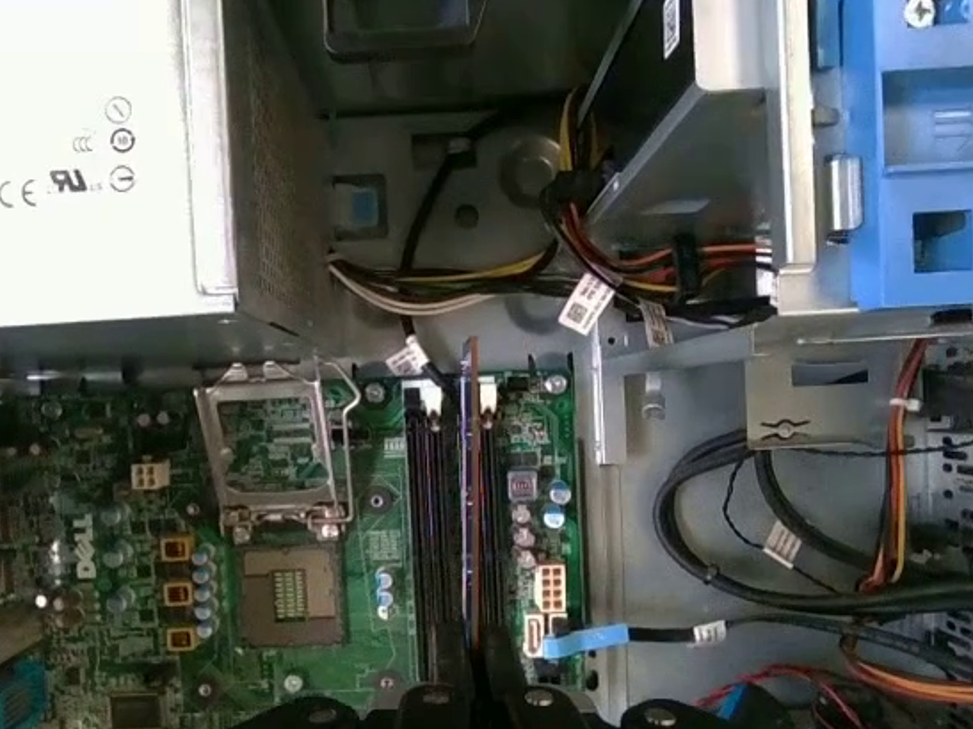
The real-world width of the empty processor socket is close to 40 millimetres.
